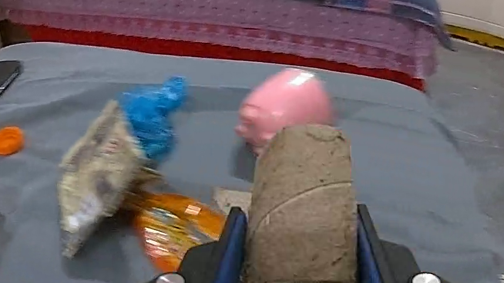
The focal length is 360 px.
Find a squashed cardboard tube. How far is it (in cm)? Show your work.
Pixel: (304, 211)
Edge pixels: (247, 219), (356, 219)
Size in the image = 356 - 247 = 109 px
Actual size ~ 3.4 cm
Depth = focal length * actual size / size in the image = 360 * 3.4 / 109 = 11.2 cm
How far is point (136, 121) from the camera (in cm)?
31.9
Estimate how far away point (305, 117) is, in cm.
33.3
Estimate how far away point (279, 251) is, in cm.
9.9
